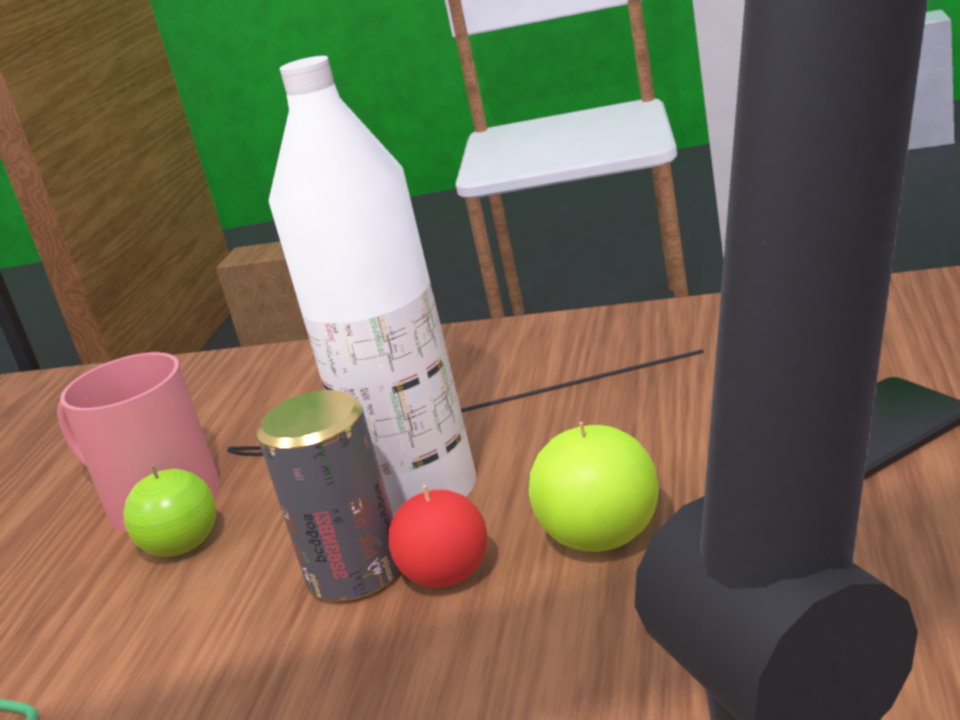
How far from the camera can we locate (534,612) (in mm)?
687

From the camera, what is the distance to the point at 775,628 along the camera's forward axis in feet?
1.147

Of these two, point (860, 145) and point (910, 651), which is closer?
point (860, 145)

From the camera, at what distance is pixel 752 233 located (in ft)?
1.094

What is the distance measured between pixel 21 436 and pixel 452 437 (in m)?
0.484

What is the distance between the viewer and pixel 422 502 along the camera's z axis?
0.713m

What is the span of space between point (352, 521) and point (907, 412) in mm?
380

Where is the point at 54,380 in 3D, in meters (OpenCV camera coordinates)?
(-0.431, 0.021, 1.173)

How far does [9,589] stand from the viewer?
0.830 metres

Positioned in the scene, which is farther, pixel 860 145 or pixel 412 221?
pixel 412 221

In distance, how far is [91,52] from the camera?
8.743 feet

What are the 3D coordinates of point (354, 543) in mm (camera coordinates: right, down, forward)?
(-77, 113, 712)

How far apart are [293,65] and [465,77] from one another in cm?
191.9

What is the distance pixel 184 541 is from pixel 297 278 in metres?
0.207

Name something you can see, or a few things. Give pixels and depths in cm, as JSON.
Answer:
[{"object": "mug", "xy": [134, 427], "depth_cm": 82.8}]

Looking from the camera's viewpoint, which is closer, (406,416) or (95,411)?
(406,416)

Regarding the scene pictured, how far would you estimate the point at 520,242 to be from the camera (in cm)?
327.2

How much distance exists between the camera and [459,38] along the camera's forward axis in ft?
8.312
